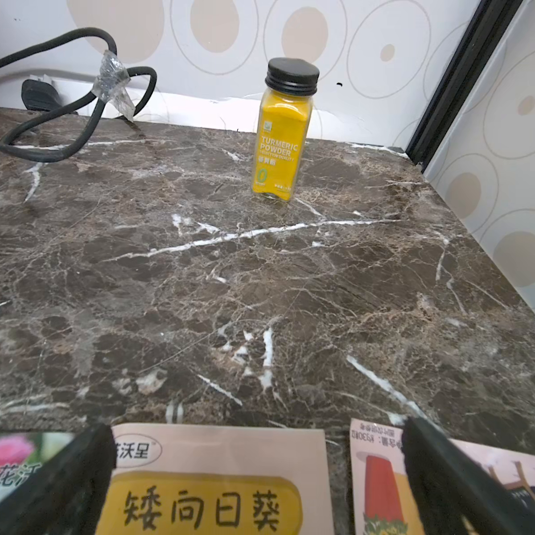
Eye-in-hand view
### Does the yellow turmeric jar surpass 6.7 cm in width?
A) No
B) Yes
A) No

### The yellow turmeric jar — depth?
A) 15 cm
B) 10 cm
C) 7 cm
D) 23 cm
D) 23 cm

